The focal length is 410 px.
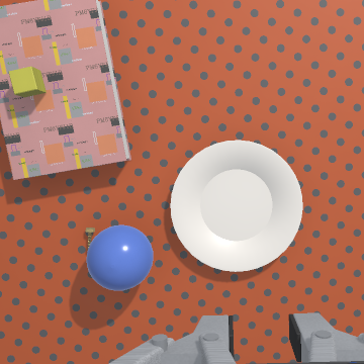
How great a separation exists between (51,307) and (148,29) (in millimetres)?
326

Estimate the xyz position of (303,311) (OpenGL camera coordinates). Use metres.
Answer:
(0.139, -0.149, -0.455)

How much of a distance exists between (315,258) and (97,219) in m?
0.249

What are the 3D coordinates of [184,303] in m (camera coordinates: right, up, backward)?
(0.004, -0.138, -0.465)

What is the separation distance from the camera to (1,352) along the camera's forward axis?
1.589 feet

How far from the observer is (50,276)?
1.554 feet

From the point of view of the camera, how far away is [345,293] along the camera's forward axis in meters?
0.450

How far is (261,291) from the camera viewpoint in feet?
1.499

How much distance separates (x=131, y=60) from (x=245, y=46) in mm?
124

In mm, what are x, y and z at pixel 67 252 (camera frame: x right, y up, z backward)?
(-126, -78, -470)

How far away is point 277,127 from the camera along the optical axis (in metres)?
0.442

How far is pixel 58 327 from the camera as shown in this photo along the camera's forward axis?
0.477 m

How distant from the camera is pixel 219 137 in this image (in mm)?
448

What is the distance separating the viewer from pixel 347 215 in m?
0.443

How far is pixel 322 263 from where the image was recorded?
449 mm

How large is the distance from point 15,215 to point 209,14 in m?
0.305
